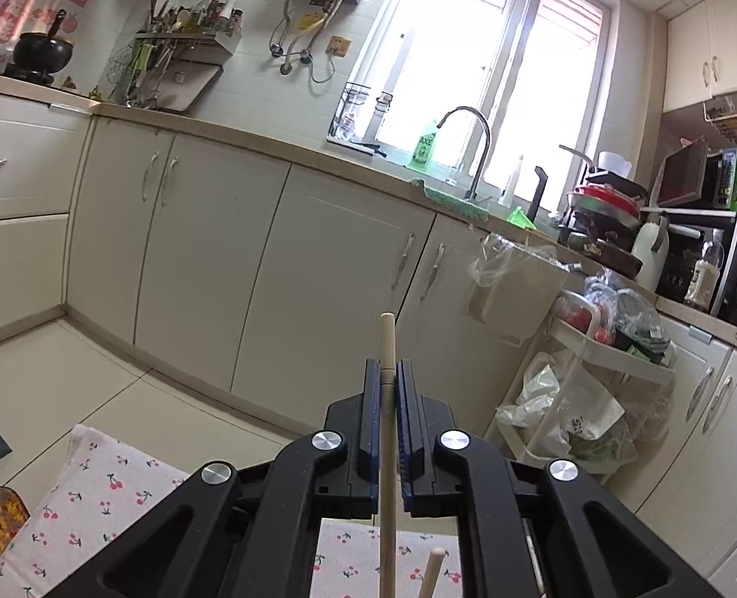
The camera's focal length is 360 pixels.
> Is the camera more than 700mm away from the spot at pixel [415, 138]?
Yes.
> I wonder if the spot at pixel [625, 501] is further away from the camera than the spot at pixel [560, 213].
No.
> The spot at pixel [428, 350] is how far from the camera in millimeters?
Roughly 888mm.
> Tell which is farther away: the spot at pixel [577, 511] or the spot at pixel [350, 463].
That's the spot at pixel [350, 463].
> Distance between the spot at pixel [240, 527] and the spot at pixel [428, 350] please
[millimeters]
846mm or so.
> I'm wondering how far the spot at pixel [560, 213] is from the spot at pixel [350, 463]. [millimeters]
~1582mm
